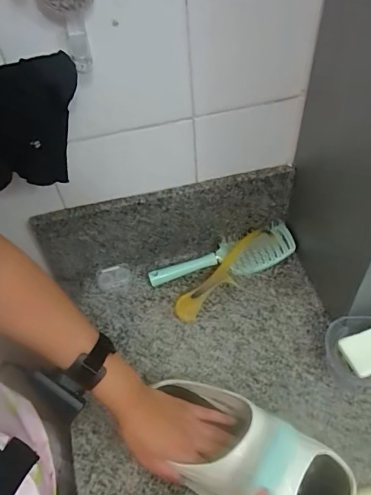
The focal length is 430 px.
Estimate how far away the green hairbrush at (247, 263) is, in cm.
73.0
